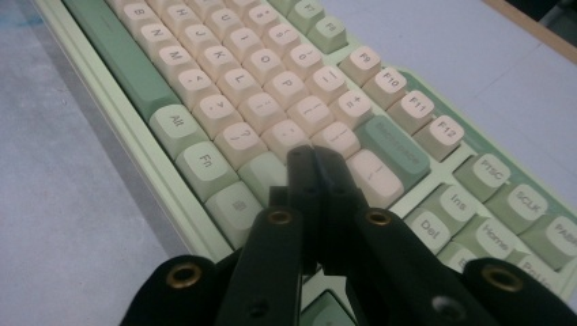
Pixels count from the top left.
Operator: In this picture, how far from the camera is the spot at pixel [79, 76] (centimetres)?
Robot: 15.0 cm
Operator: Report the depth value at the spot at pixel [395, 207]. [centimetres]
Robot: 12.9 cm
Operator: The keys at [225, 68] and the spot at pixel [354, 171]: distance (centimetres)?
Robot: 8.1 cm
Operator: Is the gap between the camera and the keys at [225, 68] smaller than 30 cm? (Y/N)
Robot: Y
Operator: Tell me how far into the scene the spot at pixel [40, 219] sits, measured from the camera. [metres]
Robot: 0.121 m
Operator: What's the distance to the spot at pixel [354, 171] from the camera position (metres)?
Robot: 0.130 m
